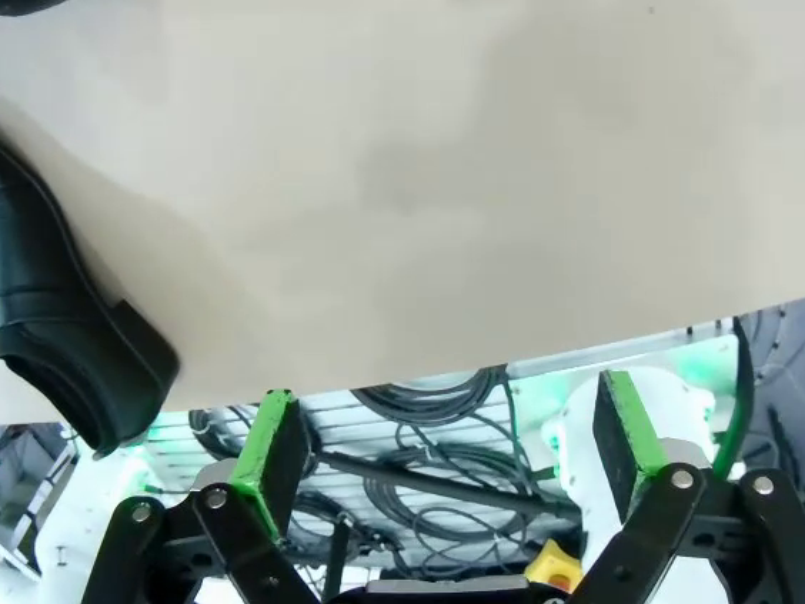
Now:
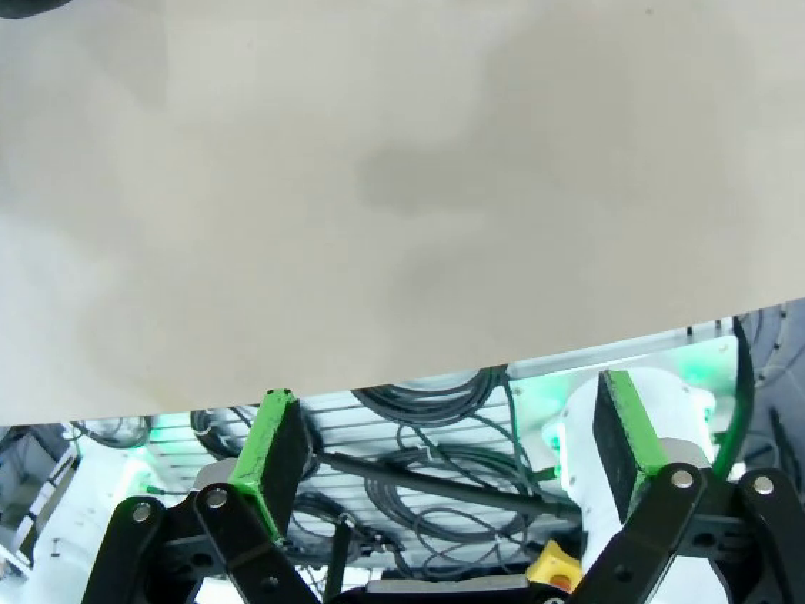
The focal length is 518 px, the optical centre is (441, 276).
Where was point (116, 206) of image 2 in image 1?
[114, 204]
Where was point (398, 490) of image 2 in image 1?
[397, 489]
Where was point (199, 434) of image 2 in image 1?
[197, 433]
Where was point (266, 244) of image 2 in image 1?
[265, 243]
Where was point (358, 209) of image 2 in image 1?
[359, 208]
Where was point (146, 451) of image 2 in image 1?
[144, 450]
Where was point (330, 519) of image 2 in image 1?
[329, 518]
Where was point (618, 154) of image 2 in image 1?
[620, 154]
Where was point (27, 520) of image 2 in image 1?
[25, 519]
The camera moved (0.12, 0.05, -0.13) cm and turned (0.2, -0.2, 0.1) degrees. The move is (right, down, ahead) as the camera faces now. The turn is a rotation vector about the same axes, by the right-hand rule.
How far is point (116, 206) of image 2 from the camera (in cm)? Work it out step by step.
Match in image 1: (114, 204)
Lens distortion: too large to triangulate
Estimated depth ≈ 29.4 cm
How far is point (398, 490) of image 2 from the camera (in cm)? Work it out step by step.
Match in image 1: (397, 489)
Lens distortion: too large to triangulate
Estimated depth ≈ 66.2 cm
